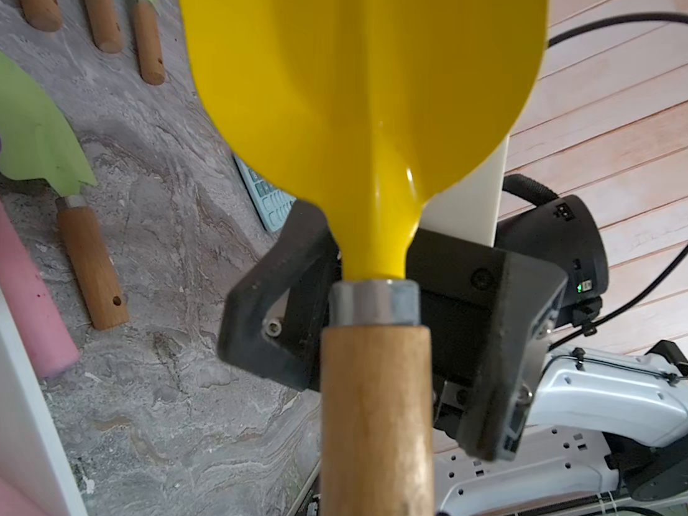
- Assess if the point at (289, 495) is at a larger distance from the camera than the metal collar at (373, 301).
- yes
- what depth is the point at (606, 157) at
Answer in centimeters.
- From the lens, the point at (606, 157) is about 65.7 centimeters away.
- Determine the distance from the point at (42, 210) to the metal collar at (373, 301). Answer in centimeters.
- As the crow flies, the point at (42, 210) to the metal collar at (373, 301) is 31.4 centimeters.
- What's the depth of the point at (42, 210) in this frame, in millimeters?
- The distance between the lens and the point at (42, 210) is 308 millimeters.
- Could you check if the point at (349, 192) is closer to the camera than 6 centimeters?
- no
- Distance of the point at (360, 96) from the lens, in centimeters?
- Relative to the camera, the point at (360, 96) sits at a depth of 7.9 centimeters.
